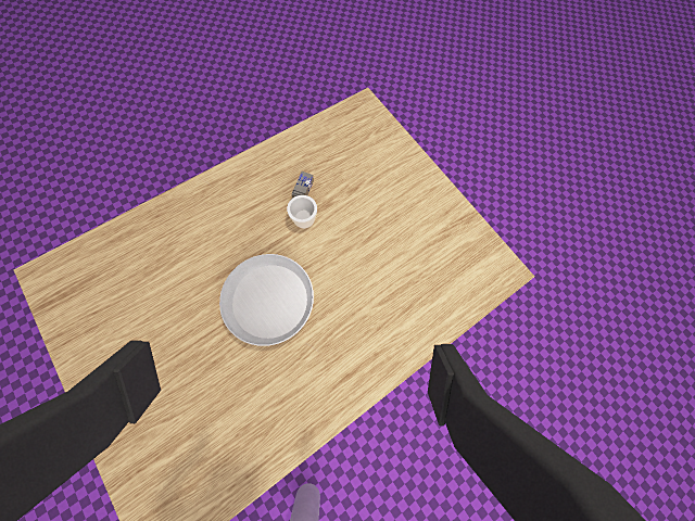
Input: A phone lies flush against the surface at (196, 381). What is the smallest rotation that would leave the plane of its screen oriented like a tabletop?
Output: 0°.
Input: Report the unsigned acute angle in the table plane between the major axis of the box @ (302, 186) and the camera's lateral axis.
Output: 72°.
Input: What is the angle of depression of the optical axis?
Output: 72°.
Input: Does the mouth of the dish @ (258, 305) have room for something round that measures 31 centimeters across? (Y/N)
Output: N.
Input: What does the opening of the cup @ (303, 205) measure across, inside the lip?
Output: 4 centimeters.
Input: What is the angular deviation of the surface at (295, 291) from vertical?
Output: 90°.
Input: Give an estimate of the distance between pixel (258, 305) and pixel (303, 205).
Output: 19 centimeters.
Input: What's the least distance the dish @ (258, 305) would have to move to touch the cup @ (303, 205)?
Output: 6 centimeters.
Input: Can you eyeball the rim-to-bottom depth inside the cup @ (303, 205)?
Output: 4 centimeters.
